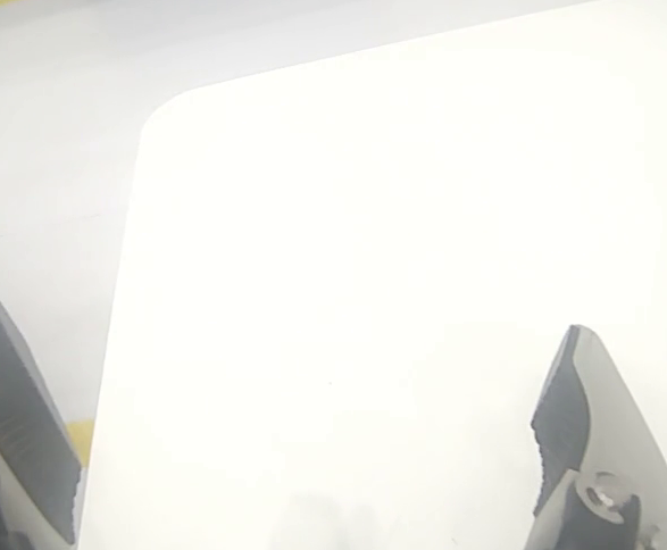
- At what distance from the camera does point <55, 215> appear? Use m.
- Approximately 1.50 m.
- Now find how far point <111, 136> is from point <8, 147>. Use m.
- Roughly 0.39 m.
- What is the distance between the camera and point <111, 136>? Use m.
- Roughly 1.70 m.
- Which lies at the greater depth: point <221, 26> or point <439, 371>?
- The farther one is point <221, 26>.
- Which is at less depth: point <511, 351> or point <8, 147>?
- Point <511, 351> is in front.
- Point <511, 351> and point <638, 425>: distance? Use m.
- The distance is about 0.17 m.
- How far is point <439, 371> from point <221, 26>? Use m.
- Just about 2.11 m.
